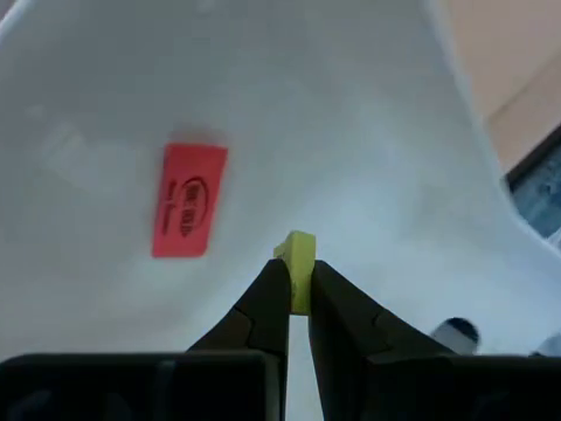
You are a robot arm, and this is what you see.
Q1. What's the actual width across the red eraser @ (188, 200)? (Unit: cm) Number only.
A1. 2.1

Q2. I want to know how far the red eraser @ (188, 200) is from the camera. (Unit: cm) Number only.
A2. 14.3

